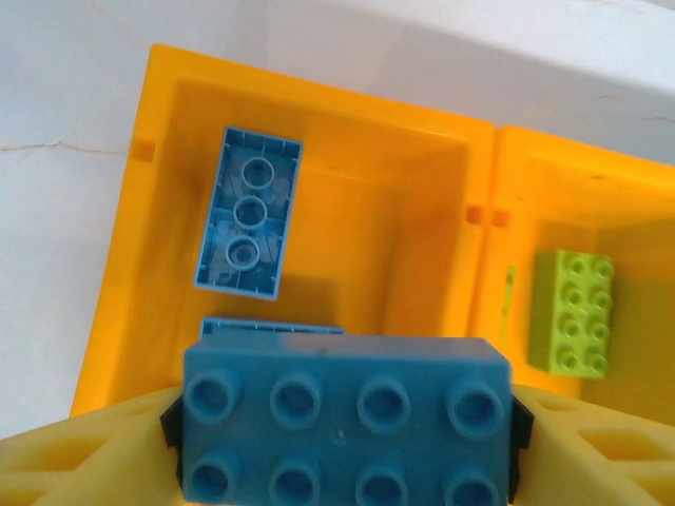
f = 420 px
**Question:** Which of these two is further from the camera: the blue eight-stud brick at x=348, y=416, the spot at pixel x=493, y=18?
**Answer:** The farther one is the spot at pixel x=493, y=18.

**Question:** Checking: how far is the blue eight-stud brick at x=348, y=416 from the lime brick at x=573, y=313 (inches)? Roughly is fine.
**Answer:** 7 inches or so.

**Question:** Range to the spot at pixel x=461, y=342 (inches)? Roughly is fine.
**Answer:** I'd estimate 3 inches.

